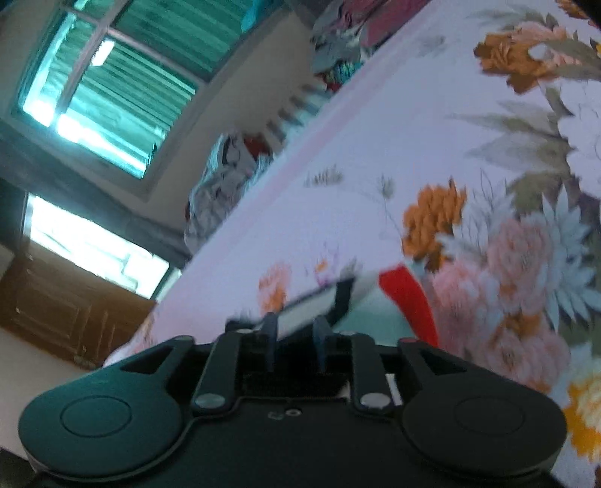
Operator: Depth order question: does the bedsheet at (357, 195) come after the door at (64, 312) going away from the camera?
Robot: No.
Operator: Depth order question: does the spot at (303, 302) come after the garment at (406, 296) going away from the camera?
Robot: Yes.
Operator: Depth order question: does the spot at (224, 125) come after the spot at (409, 77) going away from the camera?
Robot: Yes.
Operator: Depth order question: does the spot at (475, 124) come after the spot at (436, 109) going away from the camera?
Robot: No.
